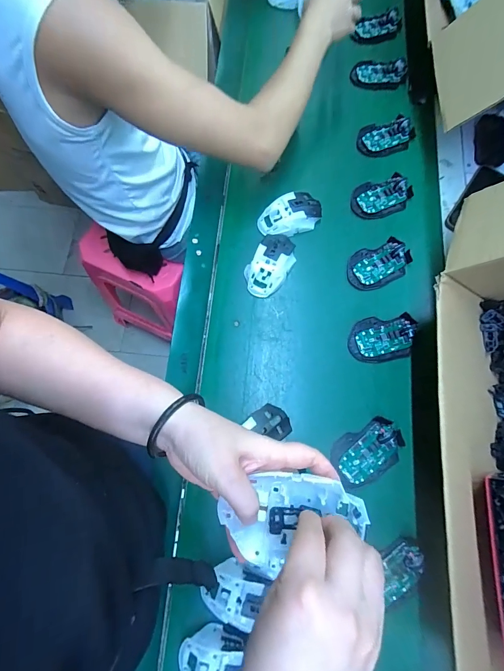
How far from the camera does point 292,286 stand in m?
0.576

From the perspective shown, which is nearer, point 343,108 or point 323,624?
point 323,624

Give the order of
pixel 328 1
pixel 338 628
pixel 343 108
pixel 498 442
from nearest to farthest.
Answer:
pixel 338 628 → pixel 498 442 → pixel 328 1 → pixel 343 108

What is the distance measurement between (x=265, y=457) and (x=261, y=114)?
0.453 m

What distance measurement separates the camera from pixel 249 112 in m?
0.465

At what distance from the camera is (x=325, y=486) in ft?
0.918

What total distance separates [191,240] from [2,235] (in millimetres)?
1443

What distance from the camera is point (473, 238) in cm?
45.3

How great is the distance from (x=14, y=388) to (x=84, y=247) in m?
0.732

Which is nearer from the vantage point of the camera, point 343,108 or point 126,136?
point 126,136

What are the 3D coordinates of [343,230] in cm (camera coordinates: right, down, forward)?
(16.6, -19.0, 60.6)

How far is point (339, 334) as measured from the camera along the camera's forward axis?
55.1 cm

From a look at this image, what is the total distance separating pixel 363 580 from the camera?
196mm

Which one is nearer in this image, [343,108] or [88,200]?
[88,200]

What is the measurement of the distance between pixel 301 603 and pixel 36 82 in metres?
0.567

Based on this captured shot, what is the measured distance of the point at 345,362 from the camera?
536 millimetres

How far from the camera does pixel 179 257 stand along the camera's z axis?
843mm

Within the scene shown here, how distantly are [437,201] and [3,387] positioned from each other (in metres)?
0.717

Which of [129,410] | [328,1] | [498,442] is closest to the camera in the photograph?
[129,410]

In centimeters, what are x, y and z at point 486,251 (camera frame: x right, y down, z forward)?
(29.6, -10.7, 42.2)

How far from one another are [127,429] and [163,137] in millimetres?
408

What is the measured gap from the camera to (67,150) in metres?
0.502

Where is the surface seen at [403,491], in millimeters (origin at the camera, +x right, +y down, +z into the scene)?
(231, 238, 511)
